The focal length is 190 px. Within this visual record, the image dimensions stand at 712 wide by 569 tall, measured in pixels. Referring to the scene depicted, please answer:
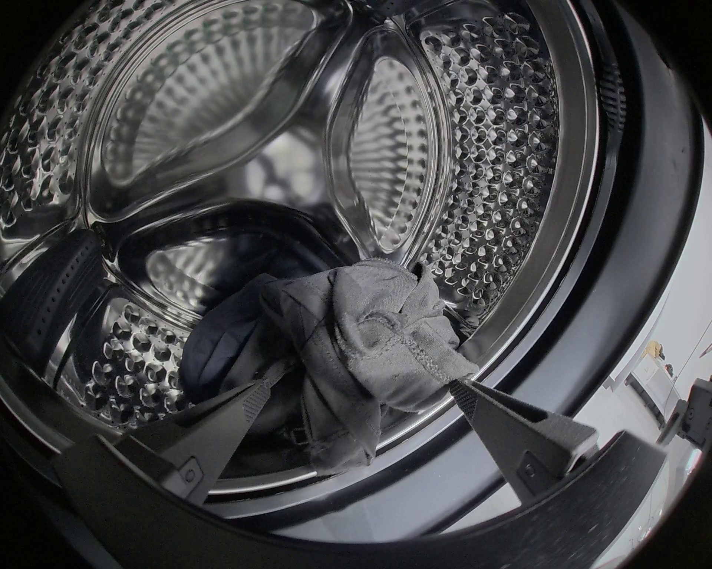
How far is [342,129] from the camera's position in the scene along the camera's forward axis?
6.91 inches

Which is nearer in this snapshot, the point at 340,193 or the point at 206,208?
the point at 206,208

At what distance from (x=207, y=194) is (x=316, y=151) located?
12.2 cm

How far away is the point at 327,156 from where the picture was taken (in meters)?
0.184

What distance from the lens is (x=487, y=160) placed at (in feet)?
0.691

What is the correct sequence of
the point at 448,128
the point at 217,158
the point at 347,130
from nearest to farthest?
the point at 217,158
the point at 347,130
the point at 448,128

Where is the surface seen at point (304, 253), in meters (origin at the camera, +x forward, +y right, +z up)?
(0.246, -0.066, 0.040)

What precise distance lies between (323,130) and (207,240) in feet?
0.579

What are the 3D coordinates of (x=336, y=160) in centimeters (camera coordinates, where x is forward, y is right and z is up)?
(19.1, -2.1, 13.8)

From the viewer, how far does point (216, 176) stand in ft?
0.488

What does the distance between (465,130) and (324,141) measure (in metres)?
0.216

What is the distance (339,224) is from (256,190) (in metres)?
0.106

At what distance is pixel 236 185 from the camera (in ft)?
0.532

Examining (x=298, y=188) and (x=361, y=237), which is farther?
(x=361, y=237)

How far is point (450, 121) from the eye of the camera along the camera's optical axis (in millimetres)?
222

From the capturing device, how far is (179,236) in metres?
0.165

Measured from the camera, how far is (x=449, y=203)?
0.899 feet

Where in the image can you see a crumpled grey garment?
(370, 334)

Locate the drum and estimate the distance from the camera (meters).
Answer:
[482, 148], 0.209 meters
